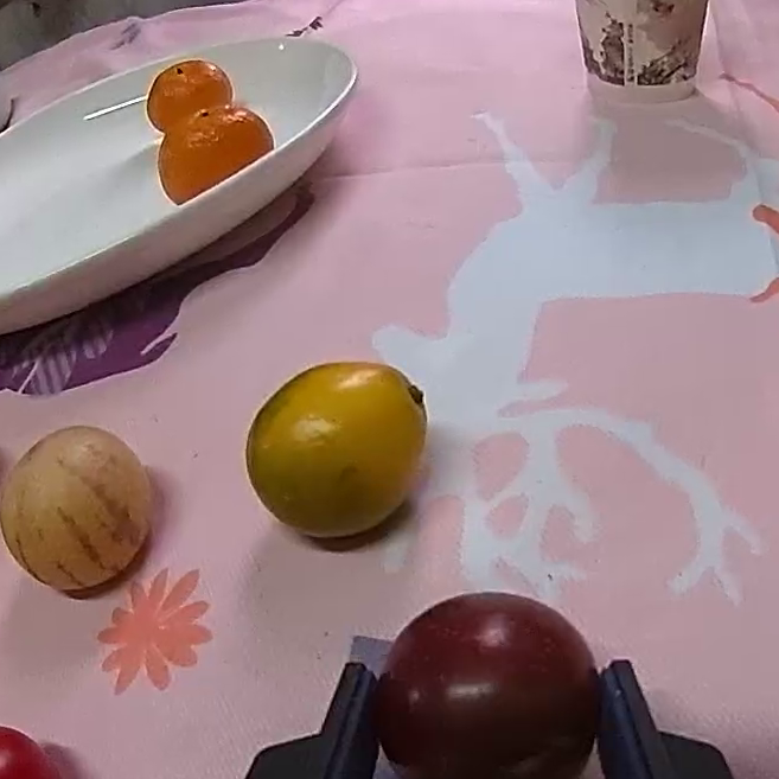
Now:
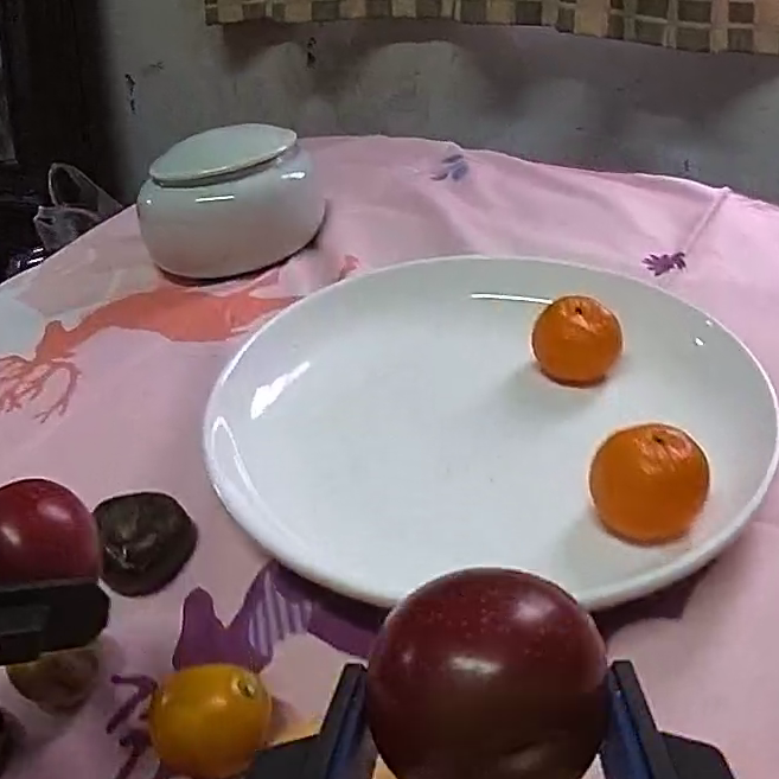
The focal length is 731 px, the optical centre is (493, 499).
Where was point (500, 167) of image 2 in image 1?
[173, 20]
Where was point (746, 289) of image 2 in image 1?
[381, 25]
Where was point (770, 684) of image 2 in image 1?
[345, 286]
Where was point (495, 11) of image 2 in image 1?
out of view
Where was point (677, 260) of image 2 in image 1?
[314, 24]
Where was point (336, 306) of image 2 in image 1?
out of view
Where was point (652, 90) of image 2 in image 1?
out of view
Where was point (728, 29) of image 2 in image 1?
out of view
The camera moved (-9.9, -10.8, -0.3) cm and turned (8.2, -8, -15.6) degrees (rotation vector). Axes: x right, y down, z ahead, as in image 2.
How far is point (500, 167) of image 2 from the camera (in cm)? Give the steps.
In image 1: (173, 20)
Lens distortion: too large to triangulate
Estimated depth ~ 57.3 cm
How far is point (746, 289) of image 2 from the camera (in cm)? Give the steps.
In image 1: (381, 25)
Lens distortion: too large to triangulate
Estimated depth ~ 42.9 cm
